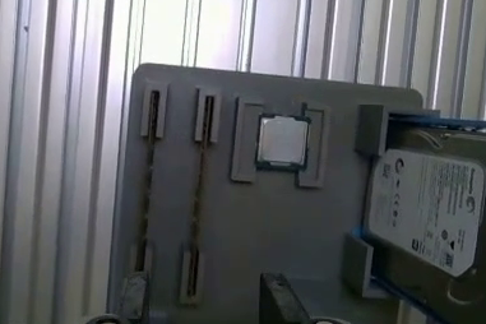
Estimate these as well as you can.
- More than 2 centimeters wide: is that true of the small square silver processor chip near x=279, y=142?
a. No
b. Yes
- b
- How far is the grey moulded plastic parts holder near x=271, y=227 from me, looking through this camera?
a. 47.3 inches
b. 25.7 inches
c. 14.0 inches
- c
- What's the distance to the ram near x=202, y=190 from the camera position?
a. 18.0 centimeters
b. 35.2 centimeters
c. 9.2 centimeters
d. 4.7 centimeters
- b
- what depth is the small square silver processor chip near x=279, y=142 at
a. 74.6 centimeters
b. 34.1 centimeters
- b
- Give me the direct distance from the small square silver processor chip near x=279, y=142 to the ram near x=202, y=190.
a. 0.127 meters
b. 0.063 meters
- b
